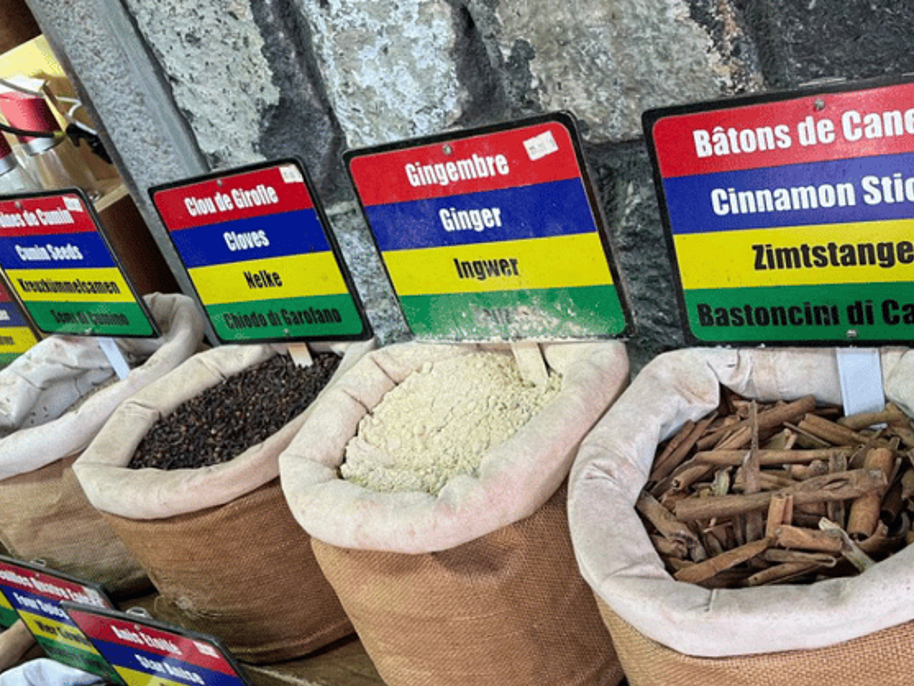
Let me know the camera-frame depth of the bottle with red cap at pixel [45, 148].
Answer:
Approx. 1847 millimetres
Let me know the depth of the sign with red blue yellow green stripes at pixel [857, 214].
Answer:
Approx. 1049 millimetres
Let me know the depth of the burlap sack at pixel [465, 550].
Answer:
Approx. 1160 millimetres
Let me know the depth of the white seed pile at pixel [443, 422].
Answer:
Approx. 1279 millimetres
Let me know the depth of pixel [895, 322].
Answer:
Approx. 1076 millimetres
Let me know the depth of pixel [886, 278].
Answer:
Approx. 1061 millimetres
